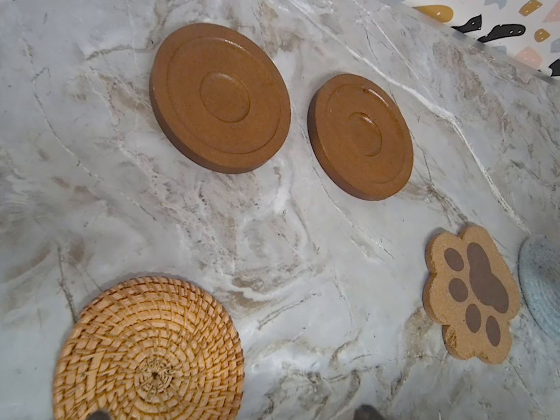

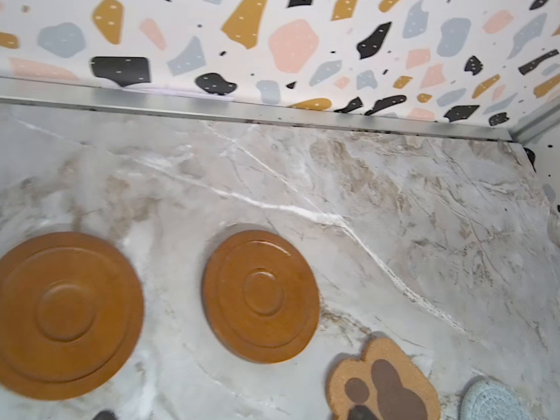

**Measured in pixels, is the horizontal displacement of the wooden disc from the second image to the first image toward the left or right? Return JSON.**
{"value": "right"}

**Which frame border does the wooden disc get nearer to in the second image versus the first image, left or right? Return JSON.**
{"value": "left"}

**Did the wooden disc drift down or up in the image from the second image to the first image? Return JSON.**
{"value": "up"}

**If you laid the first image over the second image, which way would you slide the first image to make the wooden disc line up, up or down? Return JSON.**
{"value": "down"}

